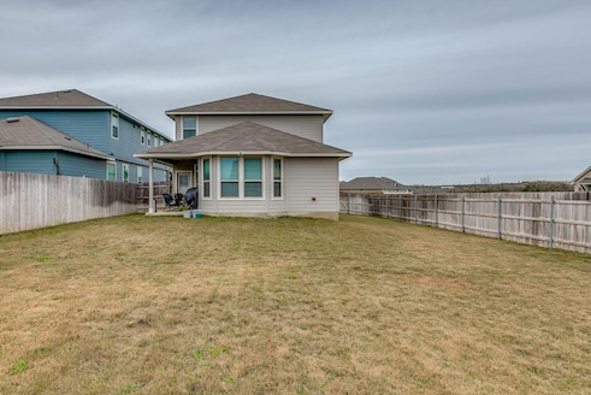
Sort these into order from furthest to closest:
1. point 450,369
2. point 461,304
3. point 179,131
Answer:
point 179,131 → point 461,304 → point 450,369

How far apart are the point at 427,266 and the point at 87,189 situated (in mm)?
13971

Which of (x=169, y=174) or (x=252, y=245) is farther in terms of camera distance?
(x=169, y=174)

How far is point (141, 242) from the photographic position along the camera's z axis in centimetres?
989

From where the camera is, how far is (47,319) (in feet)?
13.2

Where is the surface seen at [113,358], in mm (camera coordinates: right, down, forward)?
(-1604, 1410, 3246)

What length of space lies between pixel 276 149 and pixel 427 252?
827 cm

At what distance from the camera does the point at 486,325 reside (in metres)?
4.58

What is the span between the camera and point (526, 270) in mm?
8143

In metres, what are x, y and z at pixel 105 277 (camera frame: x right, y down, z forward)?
(-3.18, 1.33, 6.10)

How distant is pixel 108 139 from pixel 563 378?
25.0 metres

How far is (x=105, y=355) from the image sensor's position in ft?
10.8

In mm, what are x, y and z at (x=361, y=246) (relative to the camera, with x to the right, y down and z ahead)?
(1761, 1309, 10502)

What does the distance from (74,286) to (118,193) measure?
47.5 feet

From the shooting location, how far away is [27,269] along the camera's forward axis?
6495mm

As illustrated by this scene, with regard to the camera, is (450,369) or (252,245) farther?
(252,245)

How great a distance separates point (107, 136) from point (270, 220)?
14.1m

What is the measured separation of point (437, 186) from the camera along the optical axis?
68852mm

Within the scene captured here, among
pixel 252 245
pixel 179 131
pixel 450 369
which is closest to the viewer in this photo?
pixel 450 369

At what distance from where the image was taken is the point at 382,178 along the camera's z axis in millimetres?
76607

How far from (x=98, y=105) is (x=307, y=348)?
926 inches

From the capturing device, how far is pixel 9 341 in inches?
135
